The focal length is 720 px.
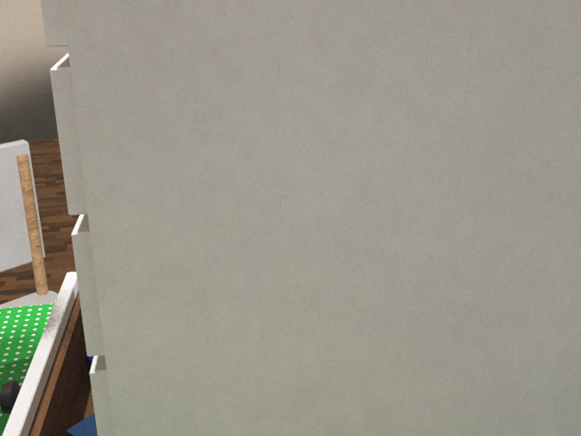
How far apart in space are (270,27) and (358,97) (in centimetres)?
5.4

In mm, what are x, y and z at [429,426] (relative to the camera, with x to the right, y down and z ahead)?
(81, 122, 425)

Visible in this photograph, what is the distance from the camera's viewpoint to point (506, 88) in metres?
0.353

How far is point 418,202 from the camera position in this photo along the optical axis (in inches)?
14.58

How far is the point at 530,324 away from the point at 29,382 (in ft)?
1.174

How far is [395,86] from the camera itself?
0.346 metres

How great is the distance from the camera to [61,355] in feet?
1.934

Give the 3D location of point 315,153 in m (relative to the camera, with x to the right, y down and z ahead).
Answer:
(0.012, -0.032, 0.354)

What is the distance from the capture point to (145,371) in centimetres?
39.0

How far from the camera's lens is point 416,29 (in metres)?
0.337

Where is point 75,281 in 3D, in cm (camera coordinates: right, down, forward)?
(-20.9, 6.2, 68.8)

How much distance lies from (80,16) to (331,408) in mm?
250

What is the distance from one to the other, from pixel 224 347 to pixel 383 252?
10.0 cm

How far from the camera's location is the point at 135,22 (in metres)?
0.321

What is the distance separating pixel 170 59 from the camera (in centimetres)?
32.9

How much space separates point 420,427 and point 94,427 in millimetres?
254

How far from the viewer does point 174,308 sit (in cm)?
37.7

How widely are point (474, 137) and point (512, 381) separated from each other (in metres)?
0.151
